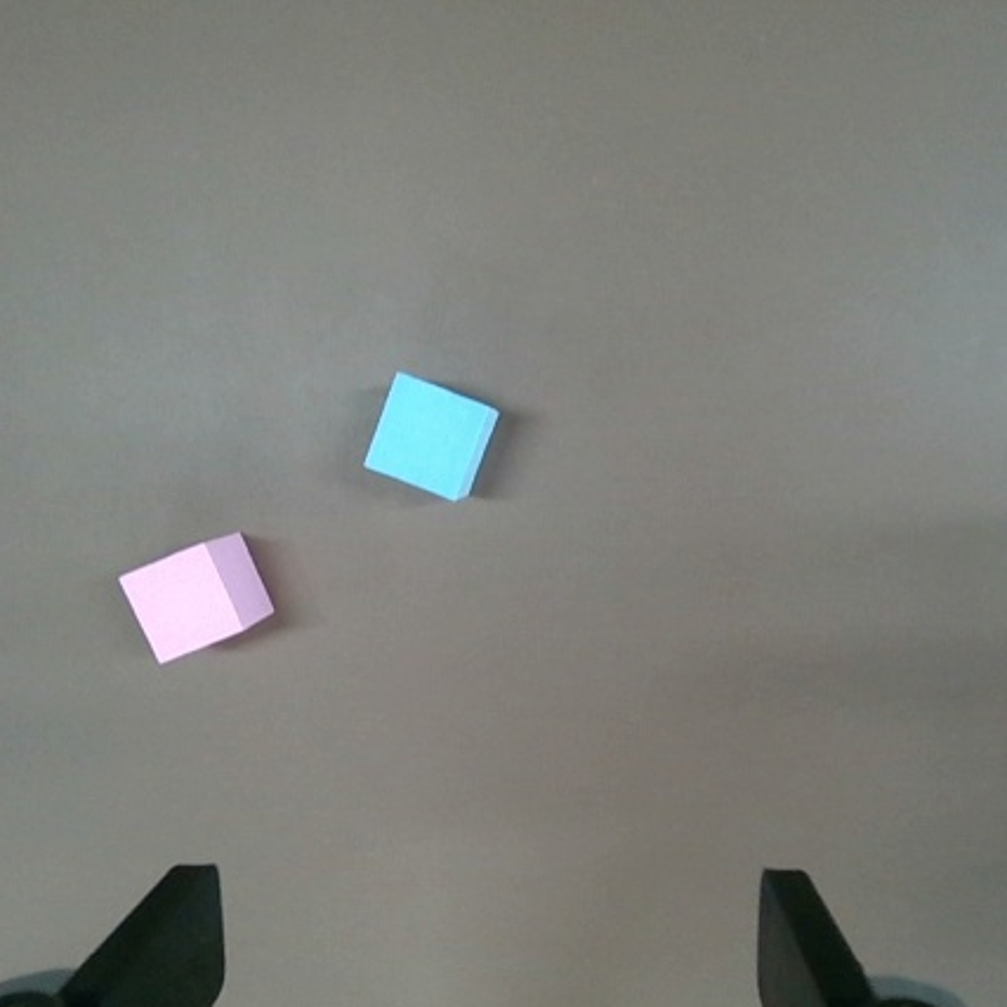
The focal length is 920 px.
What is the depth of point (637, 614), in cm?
61.4
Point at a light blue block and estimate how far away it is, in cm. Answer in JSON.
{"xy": [432, 435], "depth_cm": 54.2}
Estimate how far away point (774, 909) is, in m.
0.148
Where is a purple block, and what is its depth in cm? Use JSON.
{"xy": [201, 595], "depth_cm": 56.3}
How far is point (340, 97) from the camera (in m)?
0.576
